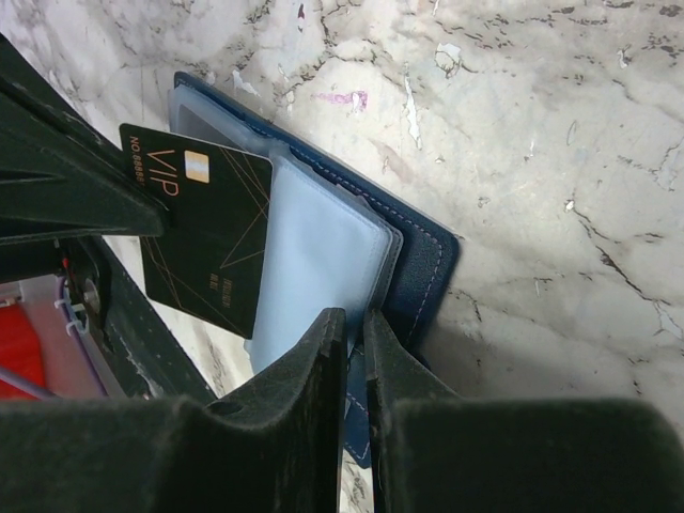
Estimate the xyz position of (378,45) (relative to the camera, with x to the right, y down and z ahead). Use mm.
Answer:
(11, -61, 133)

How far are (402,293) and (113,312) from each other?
0.322 metres

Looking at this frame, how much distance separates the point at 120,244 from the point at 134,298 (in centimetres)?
4.0

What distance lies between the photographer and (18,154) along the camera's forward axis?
0.521ft

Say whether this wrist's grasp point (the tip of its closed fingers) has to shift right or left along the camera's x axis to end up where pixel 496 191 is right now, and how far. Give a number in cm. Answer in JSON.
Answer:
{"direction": "right", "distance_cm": 3.4}

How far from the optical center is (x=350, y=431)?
17.2 centimetres

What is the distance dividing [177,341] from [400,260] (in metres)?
0.208

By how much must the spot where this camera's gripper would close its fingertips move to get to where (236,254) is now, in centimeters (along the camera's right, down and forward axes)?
(-4.5, -2.0, 3.4)

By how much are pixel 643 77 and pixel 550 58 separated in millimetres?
20

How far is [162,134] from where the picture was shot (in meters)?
0.159

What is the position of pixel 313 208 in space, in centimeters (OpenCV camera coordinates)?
(-0.9, -1.5, 15.2)

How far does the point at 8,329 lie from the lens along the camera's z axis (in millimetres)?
681

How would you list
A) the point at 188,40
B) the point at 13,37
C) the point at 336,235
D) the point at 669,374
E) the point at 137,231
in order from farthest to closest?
the point at 13,37, the point at 188,40, the point at 137,231, the point at 336,235, the point at 669,374

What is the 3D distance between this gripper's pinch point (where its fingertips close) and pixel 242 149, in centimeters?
7.9

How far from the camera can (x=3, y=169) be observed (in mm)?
162

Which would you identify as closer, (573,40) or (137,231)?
(573,40)

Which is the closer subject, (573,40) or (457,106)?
(573,40)

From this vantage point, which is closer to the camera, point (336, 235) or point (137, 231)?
point (336, 235)

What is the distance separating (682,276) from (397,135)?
0.080 metres

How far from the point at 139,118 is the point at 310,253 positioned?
0.168m

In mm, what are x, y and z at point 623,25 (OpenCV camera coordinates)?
(55, -46, 87)

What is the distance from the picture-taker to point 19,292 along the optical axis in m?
0.723

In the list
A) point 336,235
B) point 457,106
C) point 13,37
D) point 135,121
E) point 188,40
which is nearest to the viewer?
point 457,106

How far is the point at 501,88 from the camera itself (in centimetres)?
10.8

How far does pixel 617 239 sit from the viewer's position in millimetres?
96

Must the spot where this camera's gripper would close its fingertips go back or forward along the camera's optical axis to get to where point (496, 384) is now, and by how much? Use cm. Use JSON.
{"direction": "back", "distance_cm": 2.2}

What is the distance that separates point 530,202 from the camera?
0.356 ft
